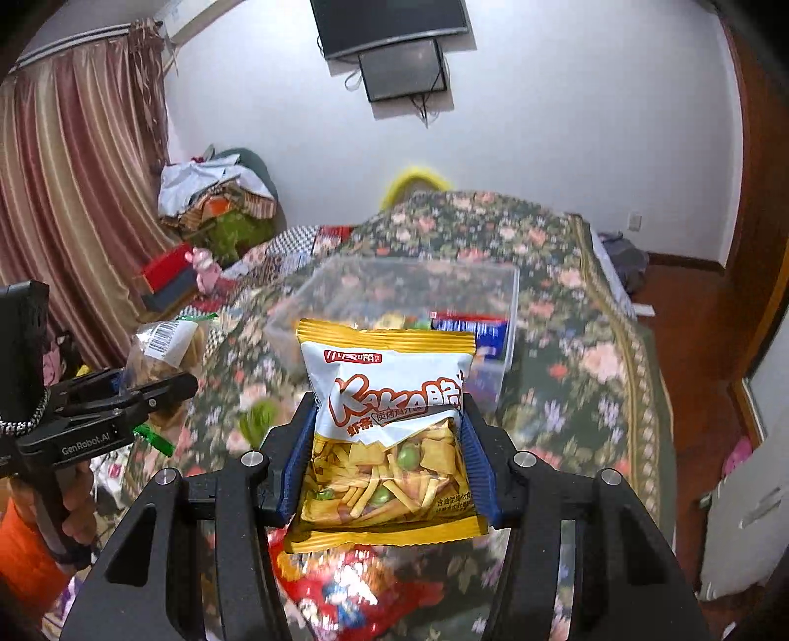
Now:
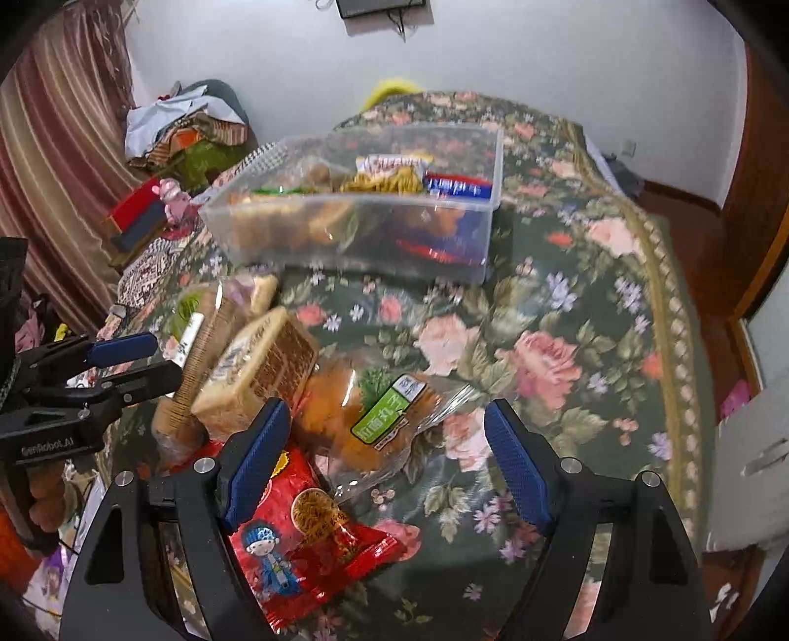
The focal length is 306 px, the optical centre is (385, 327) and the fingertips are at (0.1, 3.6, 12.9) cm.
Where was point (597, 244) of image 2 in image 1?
[587, 373]
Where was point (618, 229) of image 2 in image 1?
[608, 354]
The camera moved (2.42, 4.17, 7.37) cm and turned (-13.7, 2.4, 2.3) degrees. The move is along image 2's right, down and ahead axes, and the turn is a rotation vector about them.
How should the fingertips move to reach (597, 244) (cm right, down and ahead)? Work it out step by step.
Same point in image 1: (587, 373)
Lens distortion: too large to triangulate
Estimated depth ≈ 19.8 cm
Right of the camera ≈ 17.2 cm
Down from the camera ≈ -6.7 cm
Offset = (right, down, depth) - fingertips = (17.2, -6.7, 19.8) - (0.1, 3.6, 12.9) = (17.1, -10.3, 6.9) cm
Between the fingers? no
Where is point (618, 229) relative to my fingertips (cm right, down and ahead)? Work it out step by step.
Same point in image 1: (608, 354)
Lens distortion: too large to triangulate
Estimated depth ≈ 20.2 cm
Right of the camera ≈ 20.7 cm
Down from the camera ≈ -8.7 cm
Offset = (right, down, depth) - fingertips = (20.7, -8.7, 20.2) - (0.1, 3.6, 12.9) = (20.6, -12.3, 7.3) cm
Between the fingers? no
